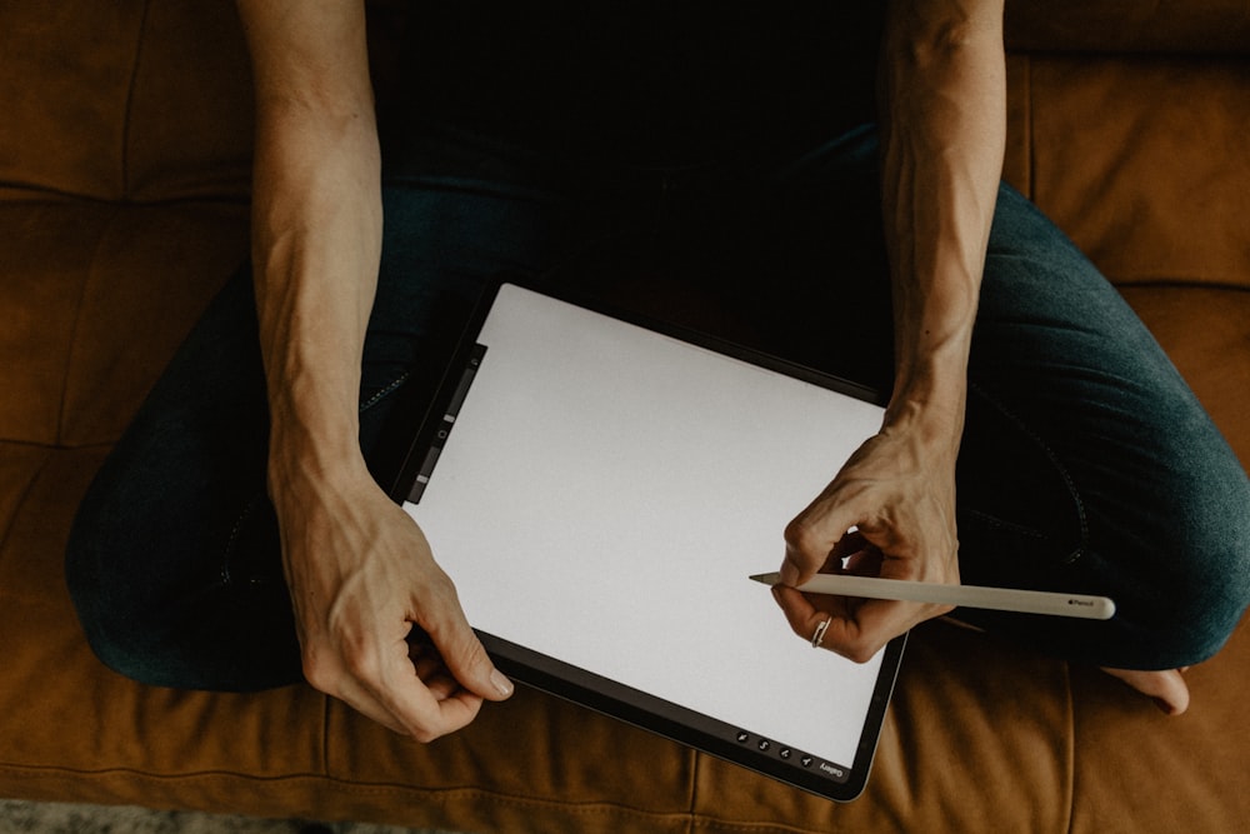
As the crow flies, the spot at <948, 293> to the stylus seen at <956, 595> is 212 millimetres.
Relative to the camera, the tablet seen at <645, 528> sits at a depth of 637 millimetres.
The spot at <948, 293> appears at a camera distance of 615 millimetres.
